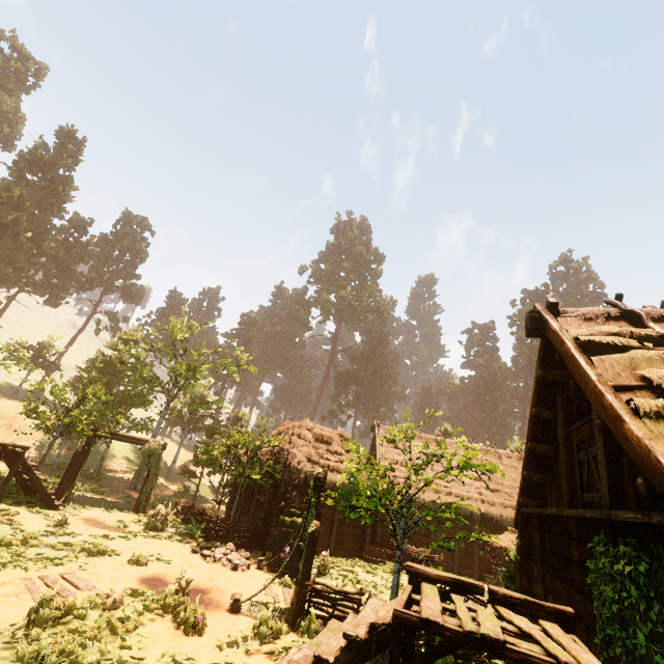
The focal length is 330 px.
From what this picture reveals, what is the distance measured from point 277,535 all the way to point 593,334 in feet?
41.1

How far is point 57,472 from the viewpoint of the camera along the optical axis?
24.4m

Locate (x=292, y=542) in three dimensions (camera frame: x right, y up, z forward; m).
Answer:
(-1.54, -8.09, 12.79)

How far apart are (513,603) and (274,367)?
6465 centimetres

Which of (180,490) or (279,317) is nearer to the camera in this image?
(180,490)

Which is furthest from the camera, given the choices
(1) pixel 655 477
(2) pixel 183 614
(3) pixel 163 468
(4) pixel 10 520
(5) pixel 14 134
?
(5) pixel 14 134

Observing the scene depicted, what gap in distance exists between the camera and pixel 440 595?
5.06m

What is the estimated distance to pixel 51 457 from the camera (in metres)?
31.3

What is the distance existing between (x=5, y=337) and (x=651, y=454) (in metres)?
85.1

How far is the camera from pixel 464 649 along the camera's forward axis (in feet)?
27.7

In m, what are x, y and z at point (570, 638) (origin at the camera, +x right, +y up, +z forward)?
(2.90, -3.73, 4.04)

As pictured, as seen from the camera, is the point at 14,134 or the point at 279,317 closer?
the point at 14,134

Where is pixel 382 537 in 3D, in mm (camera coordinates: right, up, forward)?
(2856, -11689, 18844)

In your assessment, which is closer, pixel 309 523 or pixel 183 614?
pixel 183 614

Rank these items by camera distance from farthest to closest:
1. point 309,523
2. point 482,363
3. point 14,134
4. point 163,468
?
point 482,363, point 14,134, point 163,468, point 309,523

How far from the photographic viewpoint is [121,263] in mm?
49500

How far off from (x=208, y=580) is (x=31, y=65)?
2630 inches

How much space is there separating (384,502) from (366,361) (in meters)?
54.9

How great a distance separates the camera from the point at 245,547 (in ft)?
46.6

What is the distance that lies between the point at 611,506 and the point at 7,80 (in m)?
70.9

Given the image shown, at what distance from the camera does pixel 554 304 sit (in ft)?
24.2

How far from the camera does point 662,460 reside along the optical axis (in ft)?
10.2

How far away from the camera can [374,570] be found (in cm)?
1528
